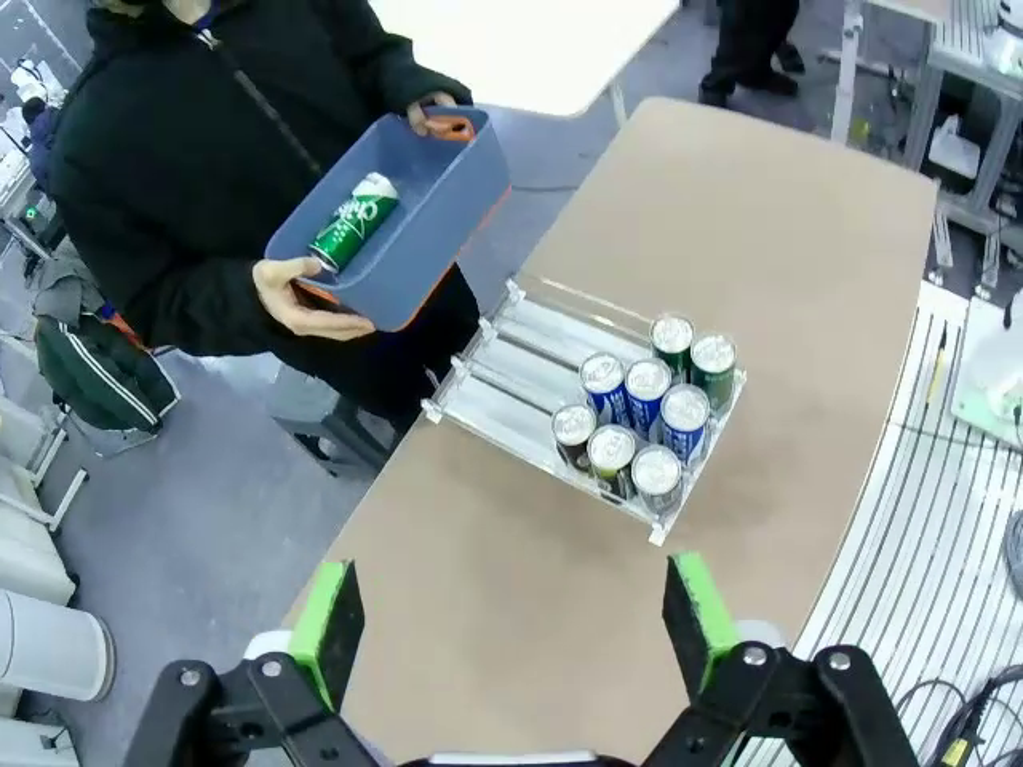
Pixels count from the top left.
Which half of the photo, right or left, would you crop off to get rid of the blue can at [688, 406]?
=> right
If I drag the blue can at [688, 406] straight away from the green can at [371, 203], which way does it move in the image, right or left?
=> right
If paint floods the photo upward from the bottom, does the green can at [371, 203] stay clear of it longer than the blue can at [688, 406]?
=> yes
